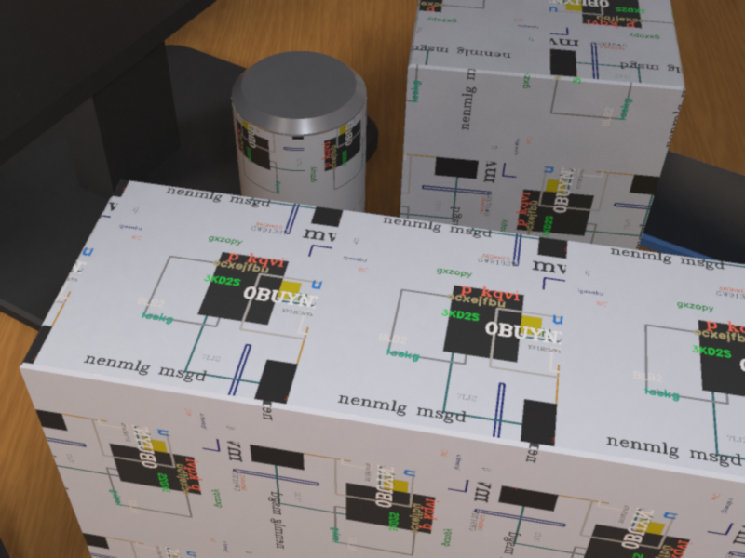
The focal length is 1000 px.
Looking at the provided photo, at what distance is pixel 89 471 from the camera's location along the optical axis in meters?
0.229

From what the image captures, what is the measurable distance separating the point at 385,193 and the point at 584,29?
0.711 ft

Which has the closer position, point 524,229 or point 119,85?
point 524,229

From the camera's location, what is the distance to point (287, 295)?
0.218 metres

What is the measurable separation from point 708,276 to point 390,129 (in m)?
0.378

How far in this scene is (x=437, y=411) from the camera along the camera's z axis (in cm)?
19.7

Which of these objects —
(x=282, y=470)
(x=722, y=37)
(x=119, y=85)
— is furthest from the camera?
(x=722, y=37)

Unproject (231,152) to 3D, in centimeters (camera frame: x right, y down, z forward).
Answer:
(-7.8, -7.0, 55.3)

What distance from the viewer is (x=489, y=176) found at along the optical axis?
1.177 ft

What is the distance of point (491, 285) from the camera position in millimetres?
221

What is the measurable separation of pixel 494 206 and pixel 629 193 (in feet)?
0.158

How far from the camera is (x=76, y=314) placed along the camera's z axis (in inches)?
8.37

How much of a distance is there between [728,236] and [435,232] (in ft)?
1.091

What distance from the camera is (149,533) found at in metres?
0.246

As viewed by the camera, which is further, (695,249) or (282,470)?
(695,249)

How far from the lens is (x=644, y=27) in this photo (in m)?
0.347

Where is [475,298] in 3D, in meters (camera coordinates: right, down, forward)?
(0.022, 0.004, 0.218)

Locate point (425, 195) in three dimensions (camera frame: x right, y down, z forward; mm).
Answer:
(19, -31, 369)

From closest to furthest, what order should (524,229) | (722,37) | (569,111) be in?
1. (569,111)
2. (524,229)
3. (722,37)

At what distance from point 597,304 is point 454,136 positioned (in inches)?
5.62

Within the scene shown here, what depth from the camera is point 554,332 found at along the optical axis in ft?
0.695

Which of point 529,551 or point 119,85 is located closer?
point 529,551

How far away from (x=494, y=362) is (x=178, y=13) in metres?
0.344
